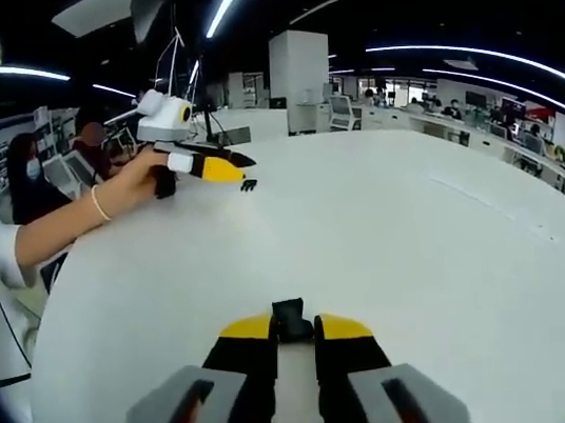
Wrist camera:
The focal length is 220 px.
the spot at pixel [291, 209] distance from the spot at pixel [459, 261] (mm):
184
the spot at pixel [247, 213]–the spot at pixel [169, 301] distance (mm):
134
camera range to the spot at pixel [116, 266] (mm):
175
